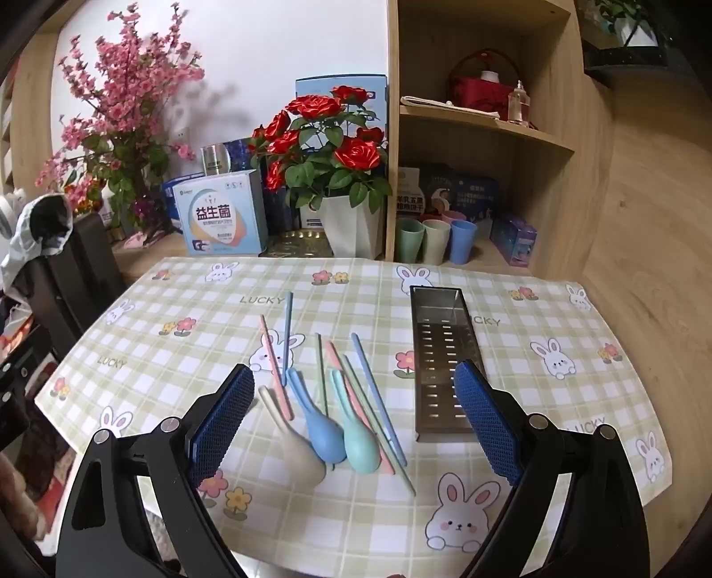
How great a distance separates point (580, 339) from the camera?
0.41m

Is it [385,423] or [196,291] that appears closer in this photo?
[385,423]

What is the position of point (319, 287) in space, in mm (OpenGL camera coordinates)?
(-65, 16, -562)

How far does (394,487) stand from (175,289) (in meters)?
0.61

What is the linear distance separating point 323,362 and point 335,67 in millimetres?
869

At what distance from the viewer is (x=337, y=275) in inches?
23.49

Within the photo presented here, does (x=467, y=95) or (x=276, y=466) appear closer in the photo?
(x=276, y=466)

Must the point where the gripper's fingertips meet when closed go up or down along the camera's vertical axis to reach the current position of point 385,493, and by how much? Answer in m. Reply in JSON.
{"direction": "down", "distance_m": 0.175}

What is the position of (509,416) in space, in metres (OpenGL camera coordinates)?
(0.050, -0.038, -0.070)

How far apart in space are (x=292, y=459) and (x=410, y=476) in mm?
133

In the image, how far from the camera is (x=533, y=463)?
50 millimetres

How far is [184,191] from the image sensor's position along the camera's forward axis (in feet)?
2.17

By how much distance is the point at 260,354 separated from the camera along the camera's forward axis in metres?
0.41

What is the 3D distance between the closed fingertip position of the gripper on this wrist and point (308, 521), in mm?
217

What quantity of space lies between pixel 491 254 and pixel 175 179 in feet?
3.84

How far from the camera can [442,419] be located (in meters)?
0.31

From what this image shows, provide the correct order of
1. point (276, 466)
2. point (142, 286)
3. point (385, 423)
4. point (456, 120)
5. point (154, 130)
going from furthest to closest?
point (154, 130), point (142, 286), point (456, 120), point (385, 423), point (276, 466)

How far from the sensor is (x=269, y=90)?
0.72m

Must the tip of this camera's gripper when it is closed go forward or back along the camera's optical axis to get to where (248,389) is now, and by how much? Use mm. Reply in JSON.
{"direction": "back", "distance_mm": 29}

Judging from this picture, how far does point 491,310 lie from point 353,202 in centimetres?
34.2

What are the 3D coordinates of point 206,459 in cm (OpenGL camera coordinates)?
(-4.4, -5.0, -6.3)

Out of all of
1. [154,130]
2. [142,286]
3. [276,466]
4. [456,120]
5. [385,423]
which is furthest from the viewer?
[154,130]

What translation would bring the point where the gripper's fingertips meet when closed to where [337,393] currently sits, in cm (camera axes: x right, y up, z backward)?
(-1.9, -9.2, -21.7)

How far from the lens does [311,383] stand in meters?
0.37

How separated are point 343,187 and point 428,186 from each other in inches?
12.20

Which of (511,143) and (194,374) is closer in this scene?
(194,374)

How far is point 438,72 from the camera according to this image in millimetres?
594
